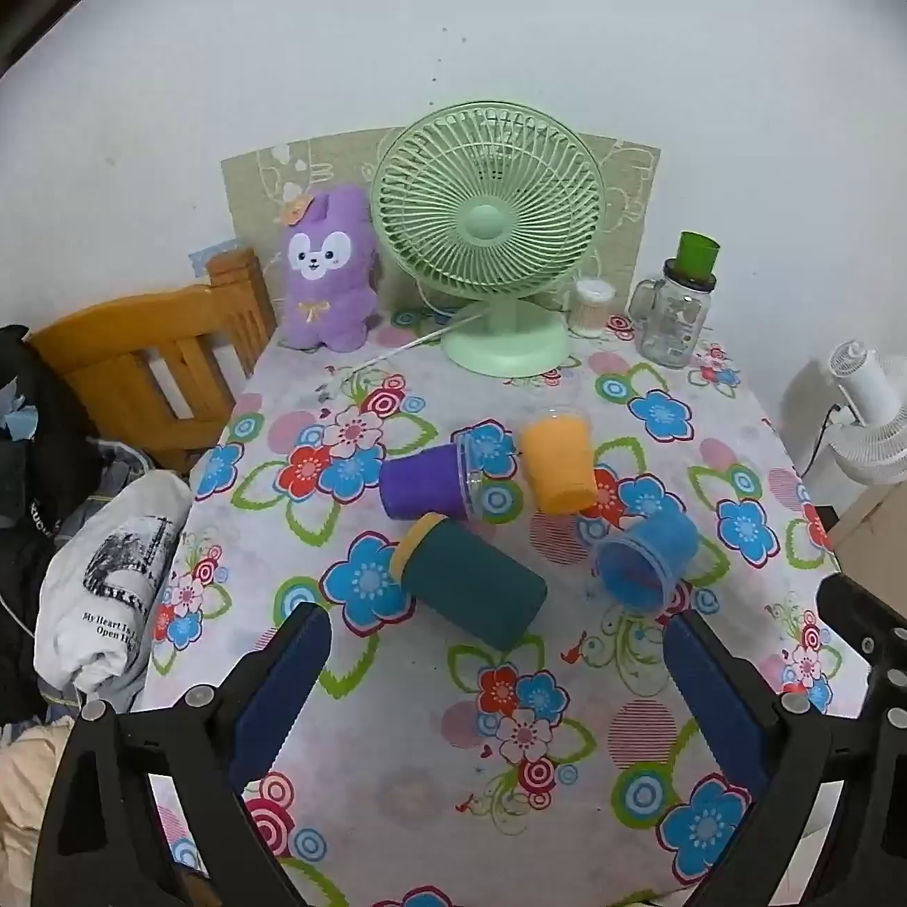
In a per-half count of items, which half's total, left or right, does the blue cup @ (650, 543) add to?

Right.

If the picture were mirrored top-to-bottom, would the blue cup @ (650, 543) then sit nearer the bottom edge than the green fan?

No.

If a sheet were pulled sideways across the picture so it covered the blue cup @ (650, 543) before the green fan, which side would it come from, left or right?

Right.

